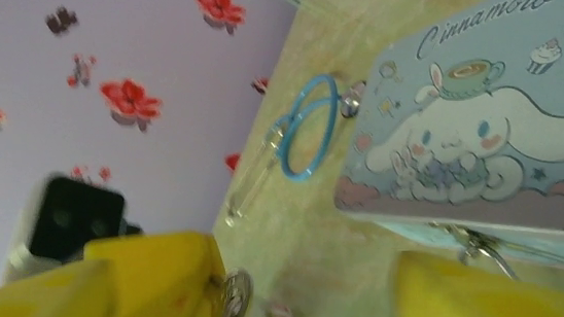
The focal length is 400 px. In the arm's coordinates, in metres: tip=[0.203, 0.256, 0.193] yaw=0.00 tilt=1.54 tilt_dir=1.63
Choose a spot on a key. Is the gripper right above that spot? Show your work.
Key: at (235, 301)
Going straight down, the gripper lands: below the picture
Error right in the picture ≈ -0.019 m
Error up in the picture ≈ 0.007 m
Picture right, in the arm's axes = (cos(yaw), sin(yaw)) = (cos(0.00), sin(0.00)) = (1.000, 0.000)
Picture up, in the arm's axes = (-sin(yaw), cos(yaw)) = (0.000, 1.000)
Move = error right · picture right + error up · picture up = -0.019 · (1.000, 0.000) + 0.007 · (0.000, 1.000) = (-0.019, 0.007) m
Target = tip + move = (0.203, 0.256) + (-0.019, 0.007) = (0.184, 0.263) m
Distance to move = √((-0.019)² + 0.007²) = 0.02025 m
Lined up (within 0.02 m)? 0.02025 ≥ 0.02, so no
